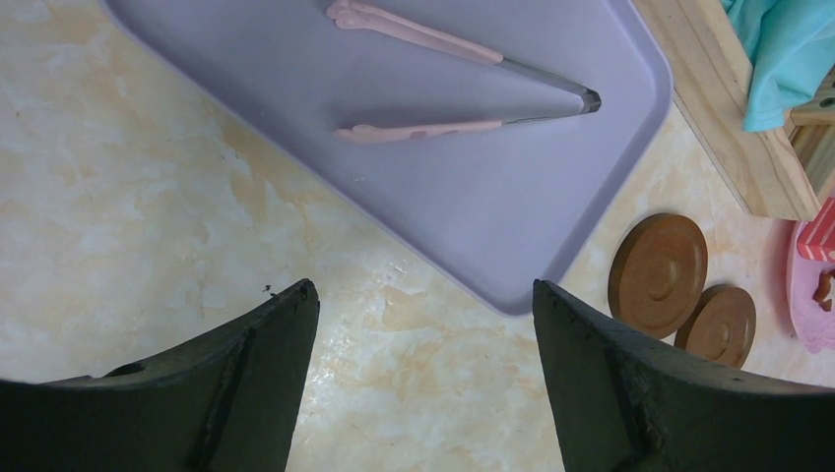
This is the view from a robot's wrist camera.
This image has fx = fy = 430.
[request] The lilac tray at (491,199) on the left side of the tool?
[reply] No
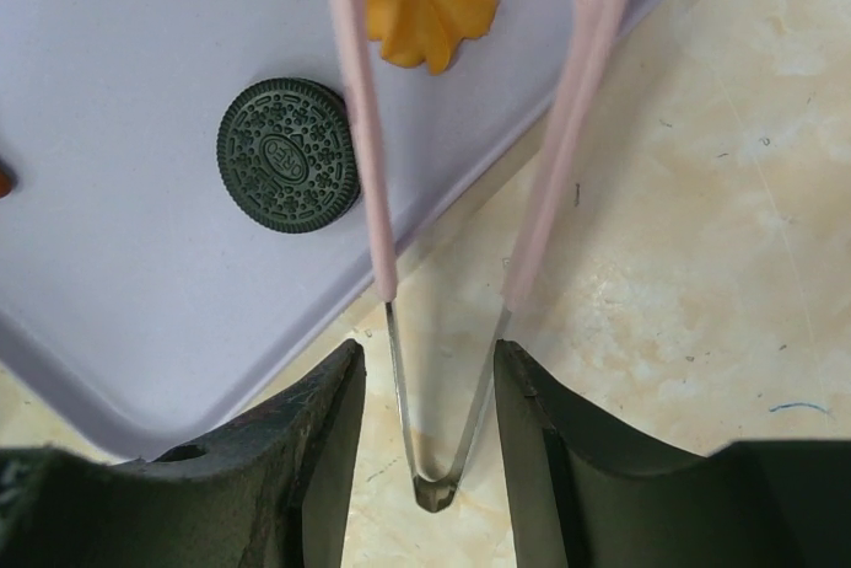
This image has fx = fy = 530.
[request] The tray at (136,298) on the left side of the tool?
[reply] Yes
